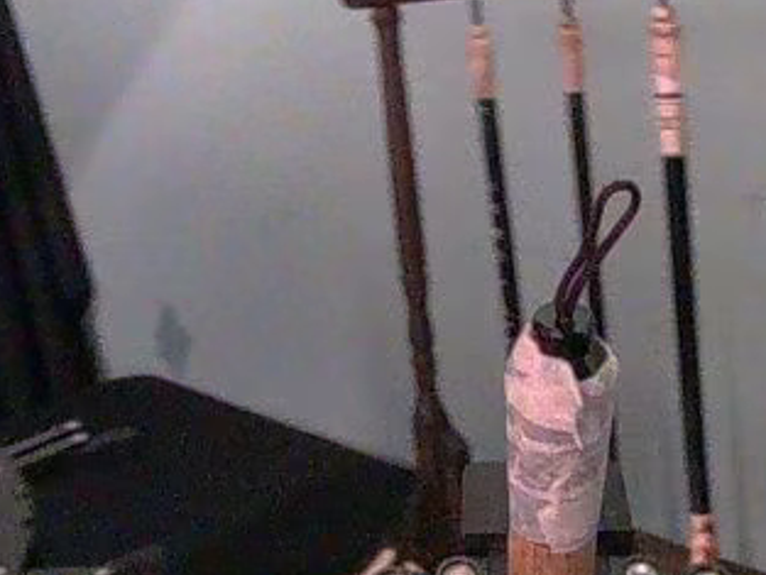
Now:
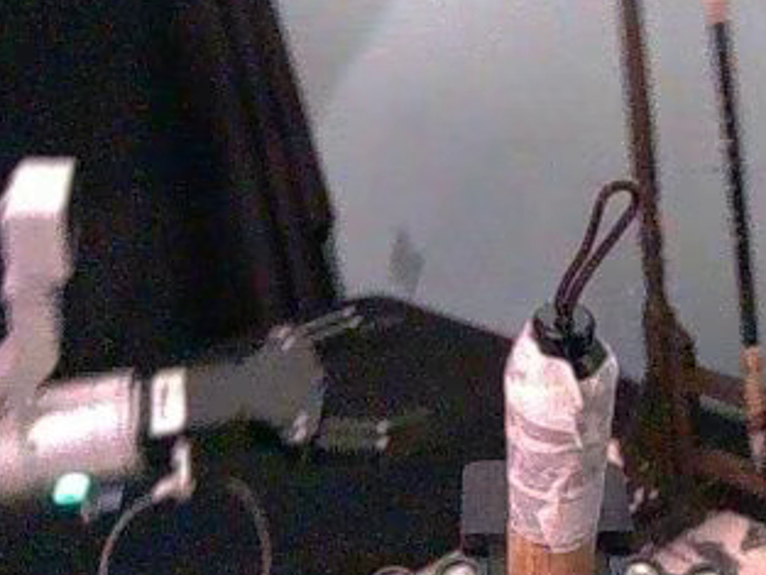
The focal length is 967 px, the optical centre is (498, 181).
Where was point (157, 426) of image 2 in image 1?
out of view
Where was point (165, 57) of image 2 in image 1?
out of view
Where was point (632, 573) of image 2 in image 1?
on the gripper
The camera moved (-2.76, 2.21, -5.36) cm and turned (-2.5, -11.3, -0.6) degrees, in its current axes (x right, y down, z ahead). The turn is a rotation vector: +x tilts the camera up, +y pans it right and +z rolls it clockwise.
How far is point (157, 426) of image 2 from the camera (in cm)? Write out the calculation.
Same point in image 1: out of view, so can't triangulate
Depth ≈ 49.4 cm
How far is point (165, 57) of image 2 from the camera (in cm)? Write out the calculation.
Same point in image 1: out of view, so can't triangulate
Depth ≈ 106.4 cm
